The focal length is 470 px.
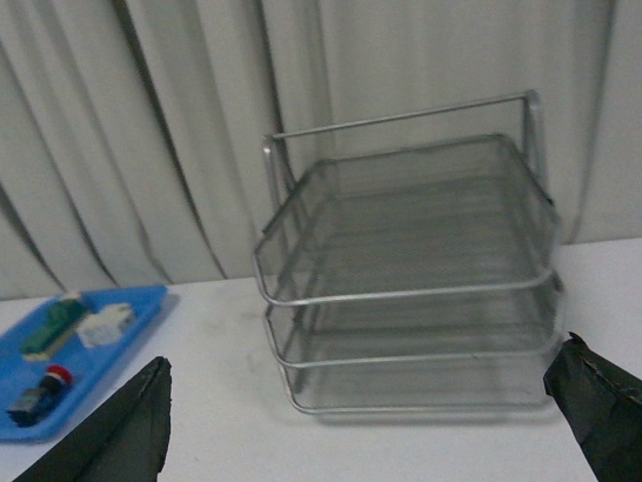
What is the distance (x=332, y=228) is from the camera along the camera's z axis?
0.721 metres

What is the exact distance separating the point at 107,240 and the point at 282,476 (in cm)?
57.0

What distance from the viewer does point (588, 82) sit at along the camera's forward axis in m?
0.591

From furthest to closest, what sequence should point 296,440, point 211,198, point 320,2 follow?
point 211,198, point 320,2, point 296,440

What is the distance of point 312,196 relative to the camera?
25.54 inches

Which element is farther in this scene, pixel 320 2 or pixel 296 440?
pixel 320 2

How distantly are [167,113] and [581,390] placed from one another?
688mm

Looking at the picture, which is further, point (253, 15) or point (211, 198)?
point (211, 198)

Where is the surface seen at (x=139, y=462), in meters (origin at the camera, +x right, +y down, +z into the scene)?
(-0.033, 0.040, 0.081)

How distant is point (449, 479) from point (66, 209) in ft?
2.431

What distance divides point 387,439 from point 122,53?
2.001 ft

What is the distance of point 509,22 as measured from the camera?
571 mm

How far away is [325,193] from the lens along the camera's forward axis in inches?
27.66

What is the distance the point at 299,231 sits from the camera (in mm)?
562

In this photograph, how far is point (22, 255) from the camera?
0.879m

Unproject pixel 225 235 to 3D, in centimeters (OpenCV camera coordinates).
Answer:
(-16.1, -0.9, 78.1)

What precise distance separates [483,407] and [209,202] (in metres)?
0.503

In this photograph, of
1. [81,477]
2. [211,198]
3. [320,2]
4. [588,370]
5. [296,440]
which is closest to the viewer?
[81,477]

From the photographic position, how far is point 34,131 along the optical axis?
2.431ft

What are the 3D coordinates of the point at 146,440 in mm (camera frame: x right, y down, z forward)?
(-32, 37, 84)

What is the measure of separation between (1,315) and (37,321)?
161 mm

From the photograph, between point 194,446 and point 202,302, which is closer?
point 194,446

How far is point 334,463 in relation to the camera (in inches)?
17.20
